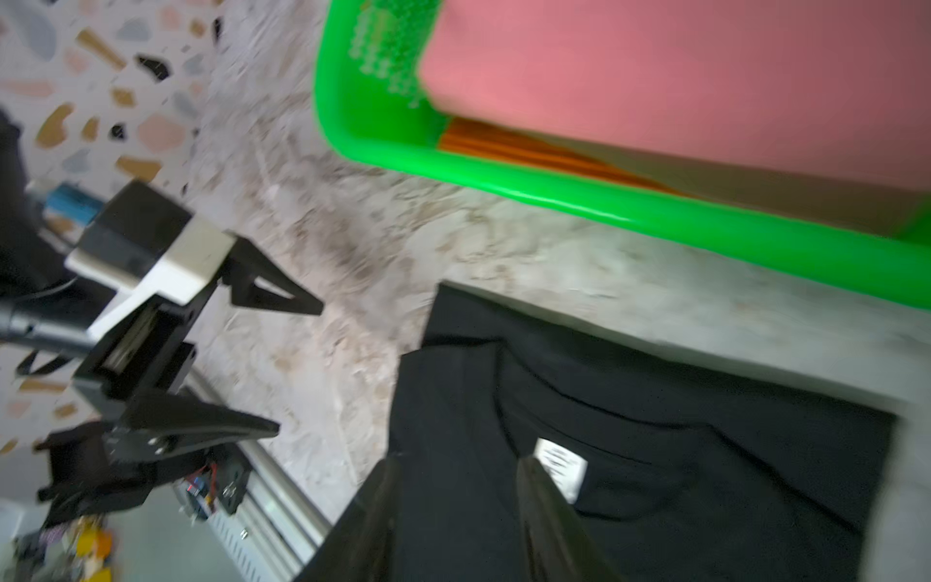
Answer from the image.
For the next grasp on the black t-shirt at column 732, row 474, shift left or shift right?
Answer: Right
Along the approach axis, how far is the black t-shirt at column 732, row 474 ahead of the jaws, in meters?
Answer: 0.050 meters
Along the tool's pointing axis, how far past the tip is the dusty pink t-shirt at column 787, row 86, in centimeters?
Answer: 8.7 centimeters
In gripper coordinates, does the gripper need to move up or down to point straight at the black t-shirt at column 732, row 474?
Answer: Down
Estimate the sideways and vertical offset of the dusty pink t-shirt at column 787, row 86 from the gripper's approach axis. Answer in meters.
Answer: Right 0.129 meters and up 0.097 meters
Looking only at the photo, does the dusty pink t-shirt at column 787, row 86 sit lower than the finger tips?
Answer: No
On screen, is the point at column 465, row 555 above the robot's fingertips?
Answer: No
